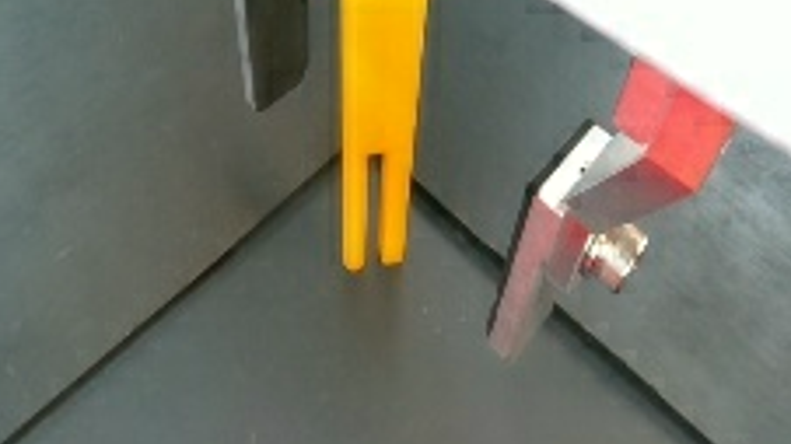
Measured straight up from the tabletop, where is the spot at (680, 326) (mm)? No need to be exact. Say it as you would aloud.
Thirty-three millimetres
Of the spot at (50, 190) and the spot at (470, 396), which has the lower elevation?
The spot at (470, 396)
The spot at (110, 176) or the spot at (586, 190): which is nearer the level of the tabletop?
The spot at (110, 176)
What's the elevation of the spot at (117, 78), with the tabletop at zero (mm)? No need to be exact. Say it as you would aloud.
Eighty-four millimetres
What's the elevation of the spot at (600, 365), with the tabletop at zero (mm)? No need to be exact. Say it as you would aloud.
Zero millimetres
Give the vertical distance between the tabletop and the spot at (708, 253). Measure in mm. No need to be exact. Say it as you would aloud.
Fifty-six millimetres
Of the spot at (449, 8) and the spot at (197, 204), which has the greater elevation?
The spot at (449, 8)
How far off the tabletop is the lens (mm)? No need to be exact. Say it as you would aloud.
Two hundred eighty-two millimetres
